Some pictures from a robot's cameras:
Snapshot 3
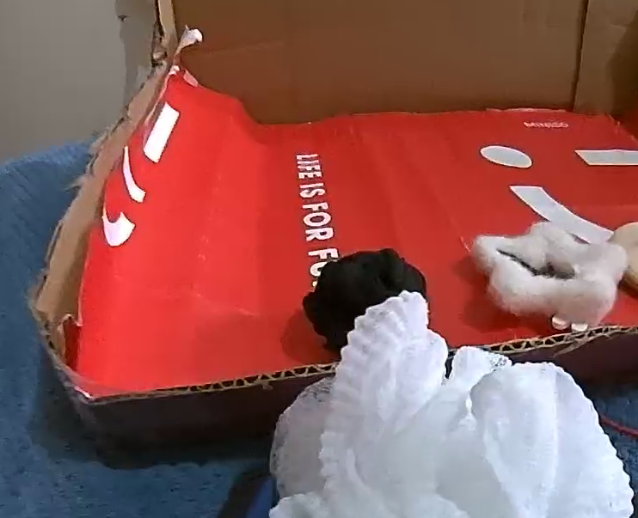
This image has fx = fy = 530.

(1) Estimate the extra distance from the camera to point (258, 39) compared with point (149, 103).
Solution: 0.073 m
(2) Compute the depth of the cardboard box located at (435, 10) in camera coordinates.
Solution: 0.319 m
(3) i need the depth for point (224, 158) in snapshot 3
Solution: 0.284 m
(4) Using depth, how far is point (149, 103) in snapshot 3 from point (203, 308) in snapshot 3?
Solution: 0.120 m
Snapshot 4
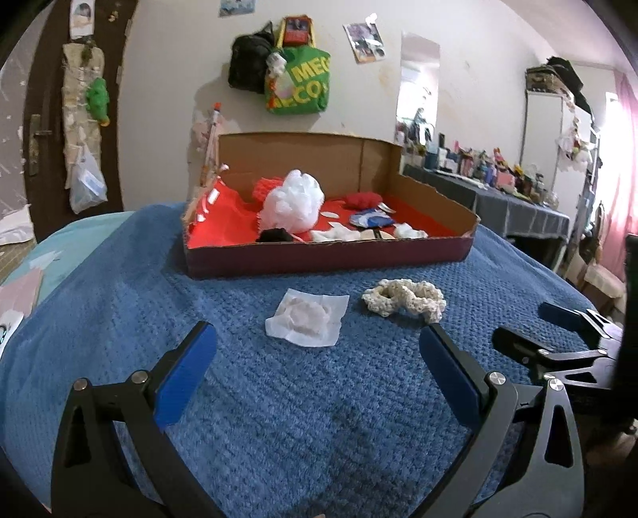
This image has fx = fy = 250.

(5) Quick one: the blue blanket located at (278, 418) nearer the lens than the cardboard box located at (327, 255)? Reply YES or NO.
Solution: YES
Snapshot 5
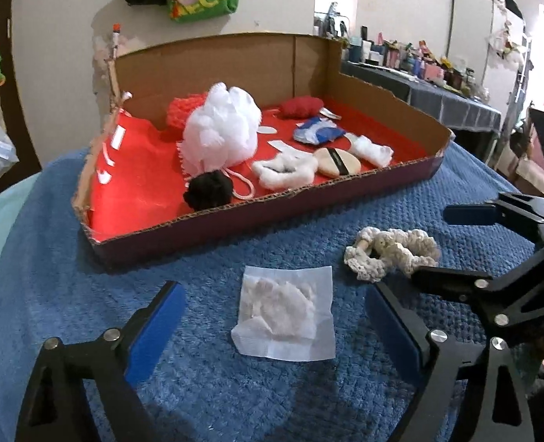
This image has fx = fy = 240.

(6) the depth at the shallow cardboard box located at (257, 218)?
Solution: 0.166 m
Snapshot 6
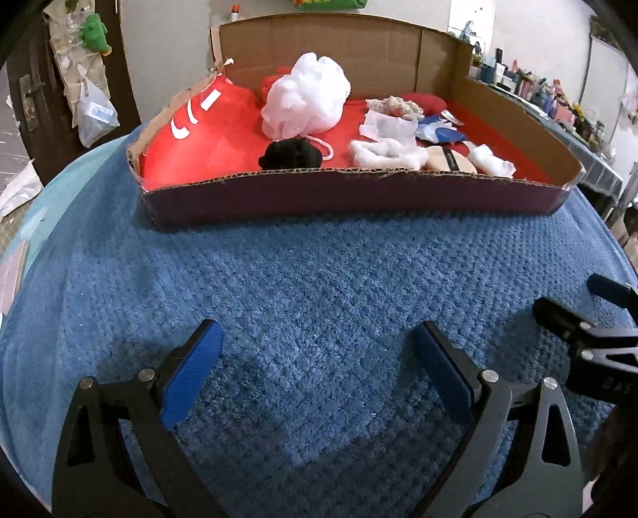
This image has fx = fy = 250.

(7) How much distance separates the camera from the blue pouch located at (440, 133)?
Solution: 0.213 m
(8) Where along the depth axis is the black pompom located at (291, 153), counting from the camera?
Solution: 0.144 m
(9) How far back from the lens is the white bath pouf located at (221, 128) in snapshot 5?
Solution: 0.207 m
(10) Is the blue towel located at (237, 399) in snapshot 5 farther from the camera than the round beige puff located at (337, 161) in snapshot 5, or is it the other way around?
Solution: The round beige puff
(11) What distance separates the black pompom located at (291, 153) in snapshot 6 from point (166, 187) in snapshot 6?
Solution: 0.078 m
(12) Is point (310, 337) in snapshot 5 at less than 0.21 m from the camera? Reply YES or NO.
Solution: YES
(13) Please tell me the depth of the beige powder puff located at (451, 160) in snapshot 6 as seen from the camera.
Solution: 0.179 m
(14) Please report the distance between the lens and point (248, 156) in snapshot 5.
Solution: 0.225 m
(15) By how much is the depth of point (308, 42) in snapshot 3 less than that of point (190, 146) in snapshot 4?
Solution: 0.831 m
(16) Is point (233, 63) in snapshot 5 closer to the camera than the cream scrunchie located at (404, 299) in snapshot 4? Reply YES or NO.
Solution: NO
